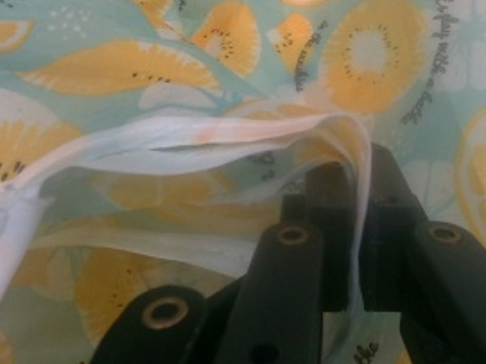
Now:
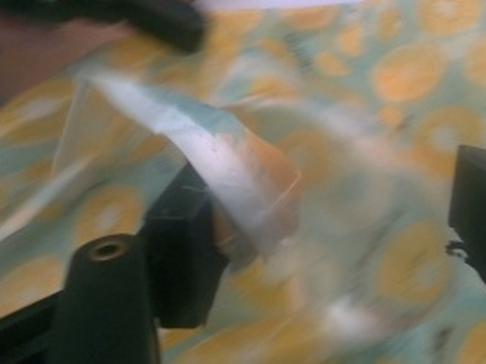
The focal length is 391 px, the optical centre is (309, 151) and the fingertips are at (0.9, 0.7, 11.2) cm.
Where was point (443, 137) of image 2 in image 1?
[368, 46]
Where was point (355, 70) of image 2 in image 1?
out of view
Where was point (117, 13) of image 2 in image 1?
out of view
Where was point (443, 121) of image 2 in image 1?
[367, 21]
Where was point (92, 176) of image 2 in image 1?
out of view
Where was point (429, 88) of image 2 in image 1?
out of view
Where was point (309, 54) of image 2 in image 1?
out of view
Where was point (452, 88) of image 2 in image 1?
out of view
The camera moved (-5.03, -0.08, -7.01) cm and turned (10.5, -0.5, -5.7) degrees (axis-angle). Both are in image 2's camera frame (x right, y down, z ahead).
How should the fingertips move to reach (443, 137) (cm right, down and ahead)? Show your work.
Match in image 1: (368, 46)
Lens distortion: small
With the camera's turn undone = (368, 46) rotated by (-10.5, 0.5, 5.7) degrees = (376, 126)
Parallax in x = 376 - 443 = -67 px
Pixels from centre = 376 - 309 = 67 px
Depth = (focal length · move right - pixels from centre · move ahead) / parallax = (391 · (-5.03) - 67 · (-7.01)) / (-67) = (-1966.73 - (-469.67)) / (-67) = -1497.06 / (-67) = 22.3 cm
Right of the camera = (x - centre x) · depth / focal length = (443 - 309) · 22.3 / 391 = 7.6 cm
Down from the camera = (y - centre y) · depth / focal length = (137 - 151) · 22.3 / 391 = -0.8 cm
From the fingertips = (right, down, depth) - fingertips = (7.6, -0.8, 22.3) - (0.9, 0.7, 11.2) = (6.7, -1.5, 11.1) cm
If I closed now, would that point be between the fingertips? no
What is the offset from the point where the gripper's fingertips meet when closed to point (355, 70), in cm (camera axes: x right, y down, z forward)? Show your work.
Match in image 1: out of view, so can't triangulate
Depth ≈ 26.0 cm
Right of the camera = (x - centre x) · depth / focal length = (355 - 309) · 26.0 / 391 = 3.1 cm
Down from the camera = (y - centre y) · depth / focal length = (70 - 151) · 26.0 / 391 = -5.4 cm
From the fingertips = (right, down, depth) - fingertips = (3.1, -5.4, 26.0) - (0.9, 0.7, 11.2) = (2.2, -6.1, 14.8) cm
If I closed now, would that point be between the fingertips? no
